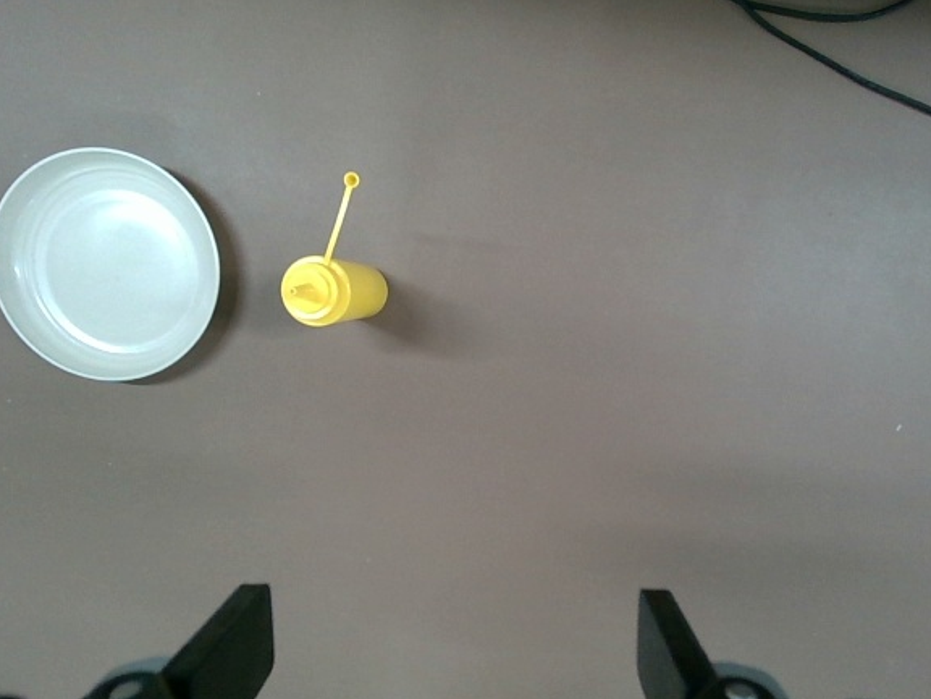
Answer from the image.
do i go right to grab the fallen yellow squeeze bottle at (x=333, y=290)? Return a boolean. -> False
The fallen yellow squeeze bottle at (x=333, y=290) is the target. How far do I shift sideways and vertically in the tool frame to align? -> Left by 9.8 cm; up by 8.6 cm
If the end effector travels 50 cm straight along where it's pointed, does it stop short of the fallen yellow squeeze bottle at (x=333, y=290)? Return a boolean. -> False
